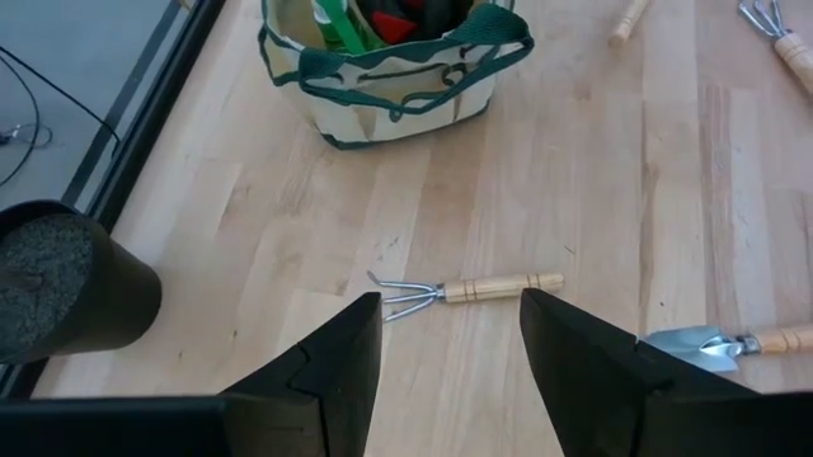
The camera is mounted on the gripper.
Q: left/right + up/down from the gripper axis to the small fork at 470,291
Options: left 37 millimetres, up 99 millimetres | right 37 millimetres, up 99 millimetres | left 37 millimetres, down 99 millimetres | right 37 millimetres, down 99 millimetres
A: right 37 millimetres, down 99 millimetres
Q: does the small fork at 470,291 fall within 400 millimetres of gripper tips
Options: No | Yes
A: Yes
